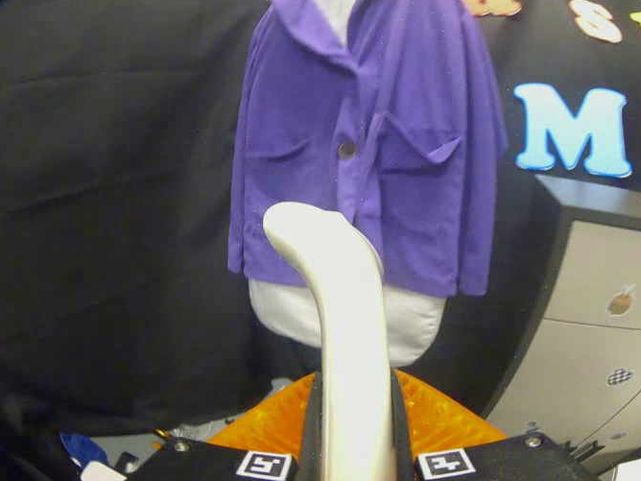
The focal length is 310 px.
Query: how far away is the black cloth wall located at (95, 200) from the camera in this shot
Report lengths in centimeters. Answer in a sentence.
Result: From the viewpoint of this photo, the black cloth wall located at (95, 200) is 71.8 cm away.
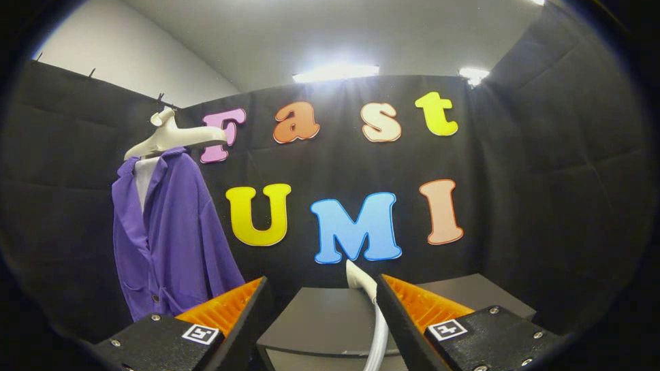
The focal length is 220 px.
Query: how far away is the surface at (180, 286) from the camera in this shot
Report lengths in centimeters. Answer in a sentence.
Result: From the viewpoint of this photo, the surface at (180, 286) is 32.9 cm away.
